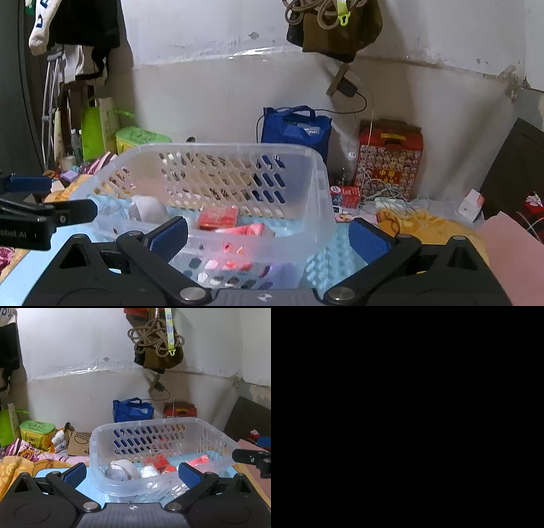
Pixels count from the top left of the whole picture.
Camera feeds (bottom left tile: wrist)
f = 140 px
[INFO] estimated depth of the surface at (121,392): 953 millimetres
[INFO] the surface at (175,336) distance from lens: 595 millimetres
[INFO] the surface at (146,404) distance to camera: 972 millimetres
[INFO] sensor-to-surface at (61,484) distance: 72 millimetres
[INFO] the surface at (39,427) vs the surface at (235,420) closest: the surface at (39,427)
